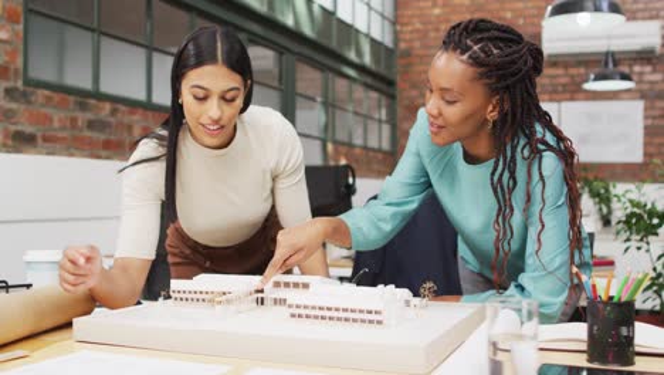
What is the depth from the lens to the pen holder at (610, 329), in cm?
100.5
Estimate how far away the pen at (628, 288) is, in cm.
104.2
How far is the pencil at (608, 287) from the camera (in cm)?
105.8
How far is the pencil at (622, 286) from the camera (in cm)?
105.0
